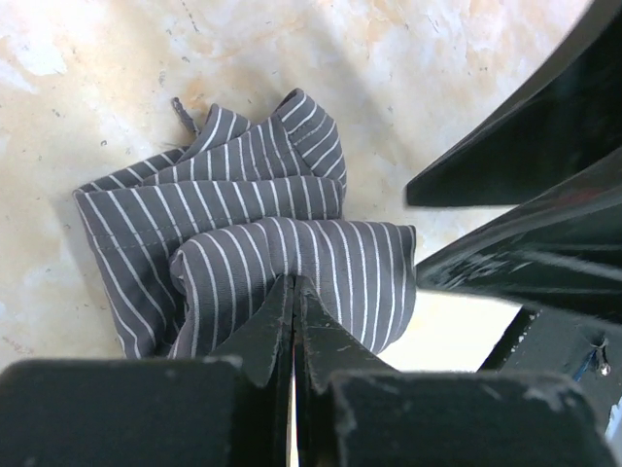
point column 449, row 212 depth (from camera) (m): 0.245
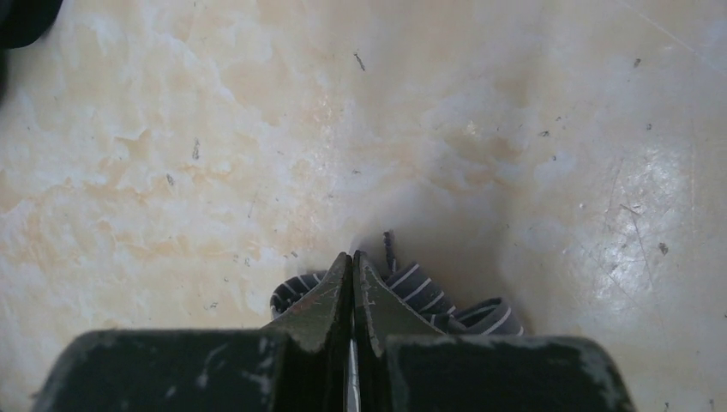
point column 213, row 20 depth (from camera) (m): 0.152
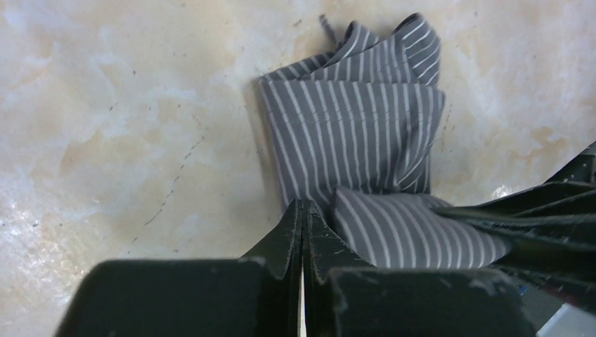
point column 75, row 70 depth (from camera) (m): 0.122
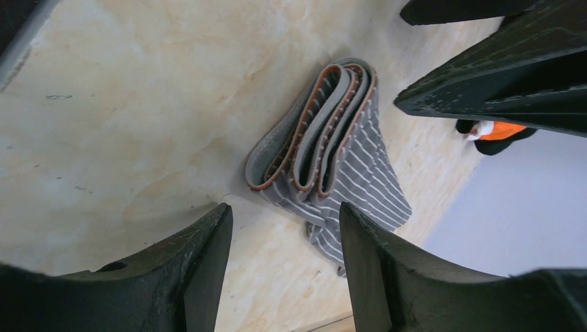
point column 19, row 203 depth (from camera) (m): 0.090
